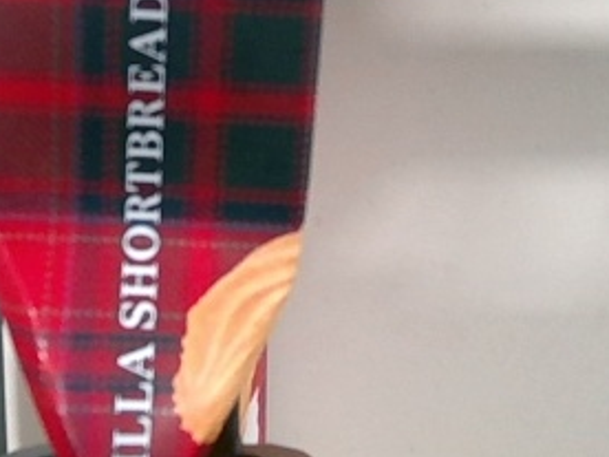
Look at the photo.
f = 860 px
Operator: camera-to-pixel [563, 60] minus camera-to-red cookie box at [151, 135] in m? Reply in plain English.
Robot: The additional distance from the camera to pixel [563, 60], beyond the red cookie box at [151, 135], is 0.110 metres.
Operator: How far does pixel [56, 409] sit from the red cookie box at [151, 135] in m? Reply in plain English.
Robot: The estimated distance from pixel [56, 409] to the red cookie box at [151, 135] is 0.035 metres.
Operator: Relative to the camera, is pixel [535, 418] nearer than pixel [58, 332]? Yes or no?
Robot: no
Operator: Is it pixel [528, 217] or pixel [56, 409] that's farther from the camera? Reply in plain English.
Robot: Of pixel [528, 217] and pixel [56, 409], the camera is farther from pixel [528, 217].
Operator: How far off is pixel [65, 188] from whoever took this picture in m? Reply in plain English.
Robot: The camera's distance to pixel [65, 188] comes out to 0.097 metres.
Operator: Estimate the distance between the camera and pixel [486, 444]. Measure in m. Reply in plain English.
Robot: The estimated depth of pixel [486, 444] from the camera is 0.233 metres.
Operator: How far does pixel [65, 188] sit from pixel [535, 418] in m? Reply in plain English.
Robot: Going straight from pixel [535, 418] to pixel [65, 188] covers 0.168 metres.
